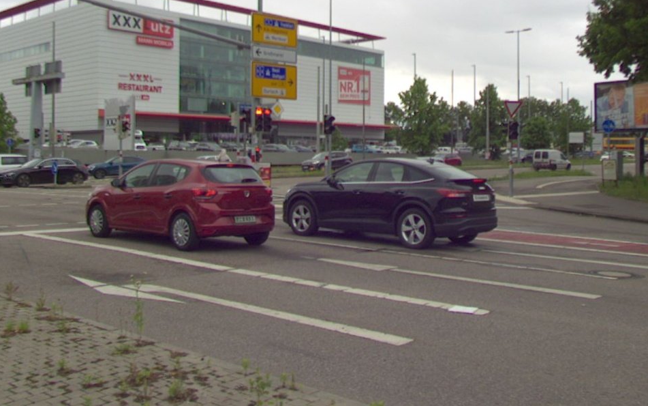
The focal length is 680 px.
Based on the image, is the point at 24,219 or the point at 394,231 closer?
the point at 394,231

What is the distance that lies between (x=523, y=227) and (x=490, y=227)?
4.46m

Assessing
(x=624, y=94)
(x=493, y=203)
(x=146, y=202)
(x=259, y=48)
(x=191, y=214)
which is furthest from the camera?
(x=624, y=94)

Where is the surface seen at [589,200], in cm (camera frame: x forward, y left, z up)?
(2497, -988, 10)

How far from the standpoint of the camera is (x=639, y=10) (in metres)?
22.0

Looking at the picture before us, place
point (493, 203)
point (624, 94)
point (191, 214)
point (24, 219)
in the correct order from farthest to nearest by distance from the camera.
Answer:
point (624, 94) > point (24, 219) > point (493, 203) > point (191, 214)

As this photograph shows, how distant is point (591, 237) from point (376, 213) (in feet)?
17.8

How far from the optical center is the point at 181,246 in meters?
11.1

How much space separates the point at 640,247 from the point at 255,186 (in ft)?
24.7

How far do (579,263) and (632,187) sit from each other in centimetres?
2179

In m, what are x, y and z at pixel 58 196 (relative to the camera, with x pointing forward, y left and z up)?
(25.42, 9.74, 0.26)

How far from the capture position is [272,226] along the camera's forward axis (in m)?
11.8

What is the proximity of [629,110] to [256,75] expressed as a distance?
23337mm

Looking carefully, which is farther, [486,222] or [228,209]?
[486,222]

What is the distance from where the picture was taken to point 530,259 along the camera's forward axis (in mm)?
10999

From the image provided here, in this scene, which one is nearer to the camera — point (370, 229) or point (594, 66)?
point (370, 229)

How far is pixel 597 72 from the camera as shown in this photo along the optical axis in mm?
26804

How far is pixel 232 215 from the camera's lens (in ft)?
36.4

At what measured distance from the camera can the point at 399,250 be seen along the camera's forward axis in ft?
38.9

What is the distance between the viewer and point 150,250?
1126cm

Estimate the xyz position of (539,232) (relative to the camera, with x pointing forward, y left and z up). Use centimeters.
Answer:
(1561, -497, -64)

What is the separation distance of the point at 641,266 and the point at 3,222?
43.3 ft

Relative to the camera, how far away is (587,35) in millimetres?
25015
